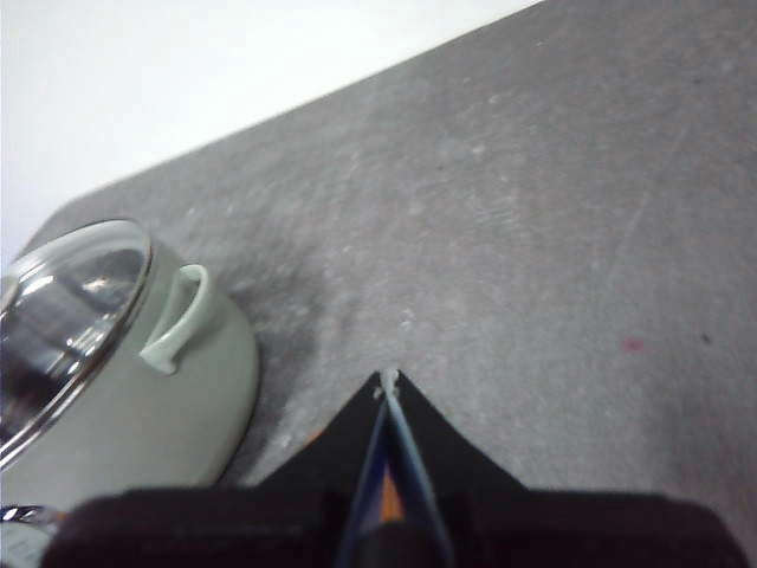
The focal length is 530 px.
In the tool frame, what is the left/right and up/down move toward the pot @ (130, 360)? 14.7 centimeters left; 8.0 centimeters down
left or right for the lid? Left
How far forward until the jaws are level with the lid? About 28.4 centimeters
